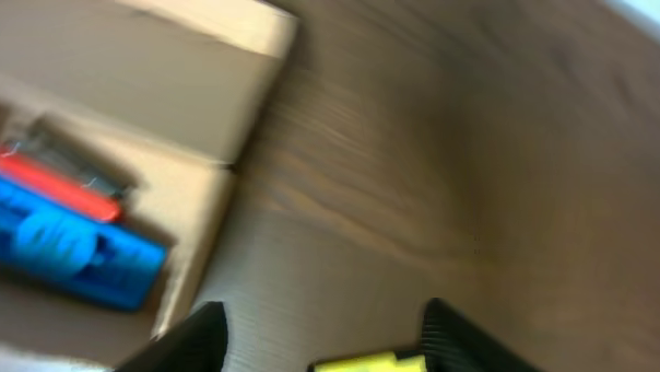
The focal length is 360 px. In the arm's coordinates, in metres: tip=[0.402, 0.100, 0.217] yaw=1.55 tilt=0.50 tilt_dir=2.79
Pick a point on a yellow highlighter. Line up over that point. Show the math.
Yellow highlighter: pixel (391, 368)
Going straight down, the gripper lands at: (277, 244)
Gap right in the image ≈ 0.109 m
Gap up in the image ≈ -0.119 m
Image right, in the arm's axes = (cos(yaw), sin(yaw)) = (cos(1.55), sin(1.55)) = (0.021, 1.000)
Image up, in the arm's axes = (-sin(yaw), cos(yaw)) = (-1.000, 0.021)
Move = gap right * image right + gap up * image up = 0.109 * (0.021, 1.000) + (-0.119) * (-1.000, 0.021) = (0.121, 0.107) m
New position = tip + move = (0.402, 0.100) + (0.121, 0.107) = (0.523, 0.207) m
Length of the move = sqrt(0.121^2 + 0.107^2) = 0.162 m
Lined up before the move (within 0.02 m)? 0.162 >= 0.02, so no
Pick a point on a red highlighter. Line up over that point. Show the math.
Red highlighter: pixel (58, 187)
Going straight down, the gripper lands at: (277, 244)
Gap right in the image ≈ -0.168 m
Gap up in the image ≈ 0.048 m
Image right, in the arm's axes = (cos(yaw), sin(yaw)) = (cos(1.55), sin(1.55)) = (0.021, 1.000)
Image up, in the arm's axes = (-sin(yaw), cos(yaw)) = (-1.000, 0.021)
Move = gap right * image right + gap up * image up = -0.168 * (0.021, 1.000) + 0.048 * (-1.000, 0.021) = (-0.052, -0.167) m
New position = tip + move = (0.402, 0.100) + (-0.052, -0.167) = (0.350, -0.067) m
Length of the move = sqrt((-0.052)^2 + (-0.167)^2) = 0.175 m
Lined up before the move (within 0.02 m)? 0.175 >= 0.02, so no
